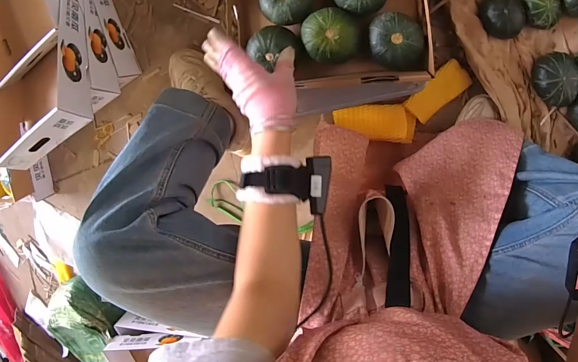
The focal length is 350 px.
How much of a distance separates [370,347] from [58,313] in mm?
1096

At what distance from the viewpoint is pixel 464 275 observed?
383mm

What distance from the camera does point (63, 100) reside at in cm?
47.3

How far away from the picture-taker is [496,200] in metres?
0.433

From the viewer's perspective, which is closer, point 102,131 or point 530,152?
point 530,152

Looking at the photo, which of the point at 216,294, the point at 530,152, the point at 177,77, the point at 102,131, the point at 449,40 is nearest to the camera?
the point at 216,294

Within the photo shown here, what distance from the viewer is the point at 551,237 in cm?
32.7

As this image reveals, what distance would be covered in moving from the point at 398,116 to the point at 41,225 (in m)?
1.113

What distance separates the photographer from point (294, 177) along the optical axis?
403mm

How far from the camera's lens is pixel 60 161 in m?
0.847

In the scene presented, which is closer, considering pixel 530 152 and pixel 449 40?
pixel 530 152

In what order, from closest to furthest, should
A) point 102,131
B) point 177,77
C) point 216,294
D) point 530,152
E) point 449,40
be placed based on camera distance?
point 216,294 → point 530,152 → point 449,40 → point 177,77 → point 102,131

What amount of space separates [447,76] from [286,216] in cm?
42.8

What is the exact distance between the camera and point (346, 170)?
601mm

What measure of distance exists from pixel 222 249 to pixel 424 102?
46.0 cm

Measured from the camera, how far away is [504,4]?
18.45 inches

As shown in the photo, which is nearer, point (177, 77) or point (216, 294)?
point (216, 294)

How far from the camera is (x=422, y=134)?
650 mm

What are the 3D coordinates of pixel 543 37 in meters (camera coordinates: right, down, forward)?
(0.511, -0.277, 0.515)

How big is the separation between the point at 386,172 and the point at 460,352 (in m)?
0.509

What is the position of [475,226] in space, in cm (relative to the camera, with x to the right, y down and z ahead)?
(25.0, 6.6, 42.0)

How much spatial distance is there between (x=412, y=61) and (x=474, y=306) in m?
0.356

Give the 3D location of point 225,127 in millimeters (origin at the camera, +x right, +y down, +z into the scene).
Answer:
(-111, -92, 594)
